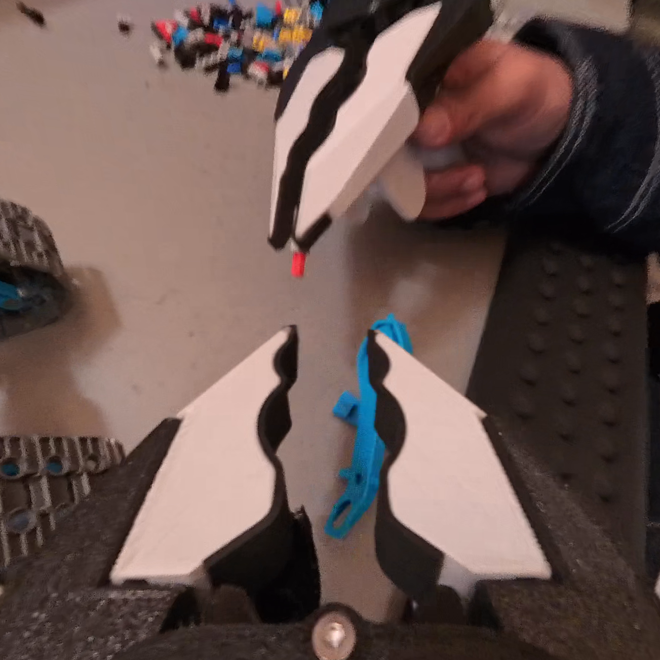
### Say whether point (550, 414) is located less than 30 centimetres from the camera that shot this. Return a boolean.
true

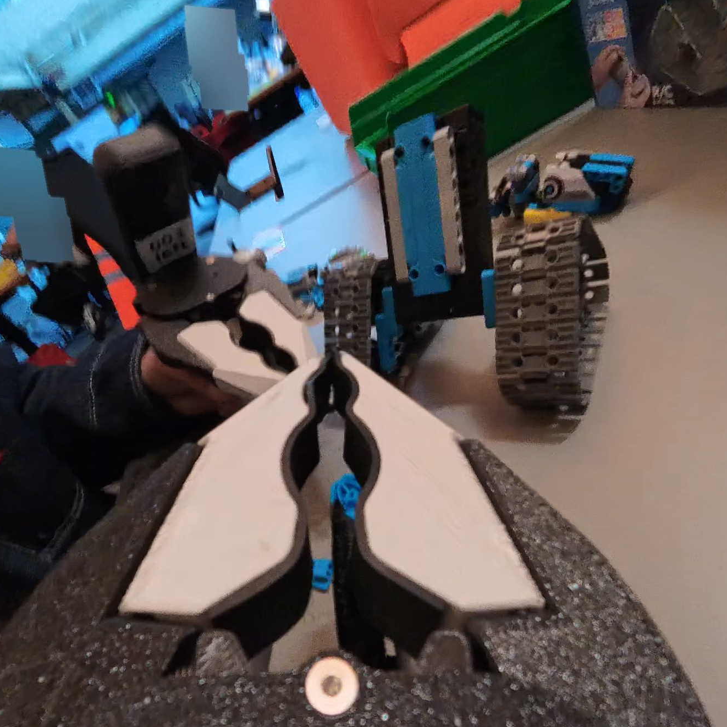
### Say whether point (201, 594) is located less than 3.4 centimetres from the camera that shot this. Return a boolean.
false

